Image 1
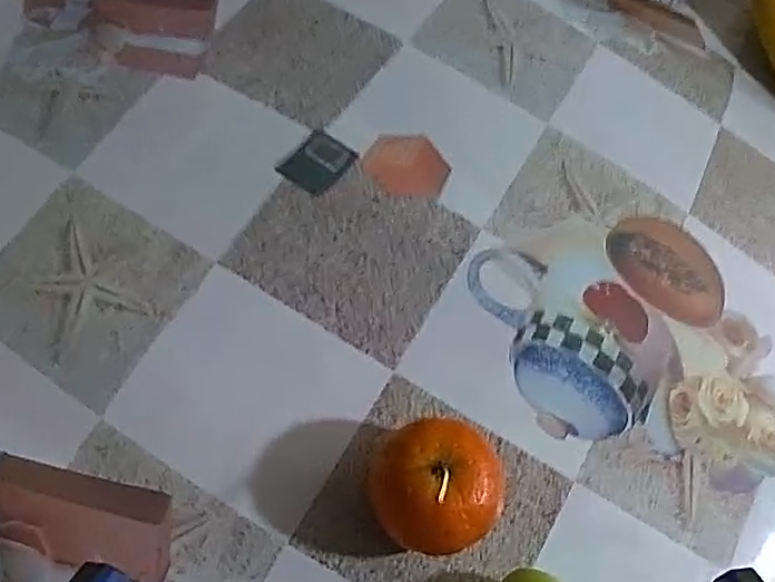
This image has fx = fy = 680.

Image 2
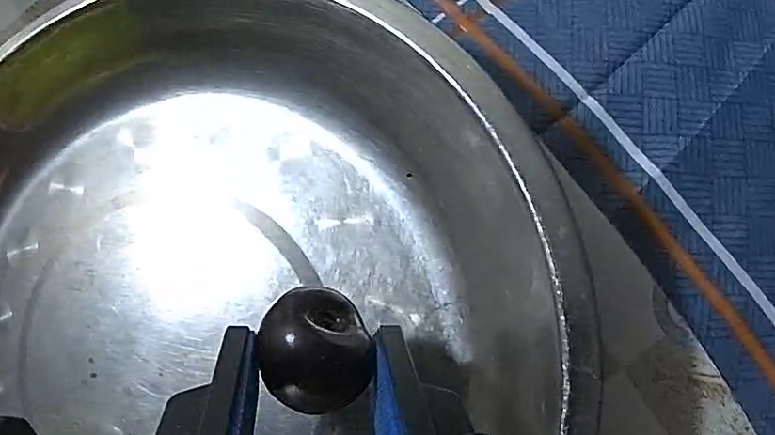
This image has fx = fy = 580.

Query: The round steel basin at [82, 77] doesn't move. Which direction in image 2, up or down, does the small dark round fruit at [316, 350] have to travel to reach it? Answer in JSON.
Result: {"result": "up"}
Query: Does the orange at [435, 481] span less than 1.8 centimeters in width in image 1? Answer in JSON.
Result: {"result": false}
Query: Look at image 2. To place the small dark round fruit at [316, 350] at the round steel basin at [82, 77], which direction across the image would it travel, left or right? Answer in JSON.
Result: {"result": "left"}
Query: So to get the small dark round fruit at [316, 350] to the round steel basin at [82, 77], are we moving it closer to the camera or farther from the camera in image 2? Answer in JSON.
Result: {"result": "farther"}
